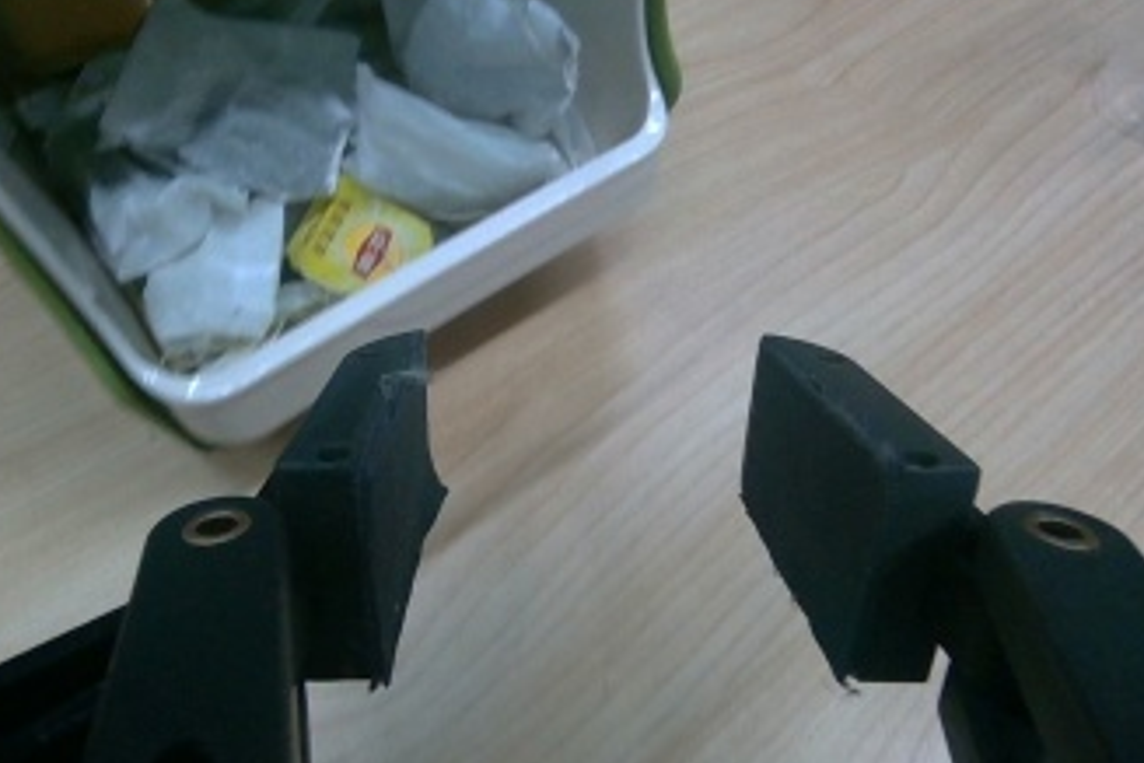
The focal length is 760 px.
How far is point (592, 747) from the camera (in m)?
0.166
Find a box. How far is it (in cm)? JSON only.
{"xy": [22, 5], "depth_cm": 20.5}
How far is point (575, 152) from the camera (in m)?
0.201
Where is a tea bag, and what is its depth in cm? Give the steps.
Location: (453, 166)
Opposite edges: (424, 211), (461, 121)
Span in pixels = √((461 - 424)² + (211 - 121)²) = 97 px
True span ≈ 2.5 cm
Distance = focal length · true span / span in pixels = 760 · 2.5 / 97 = 19.6 cm
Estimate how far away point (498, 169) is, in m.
0.189
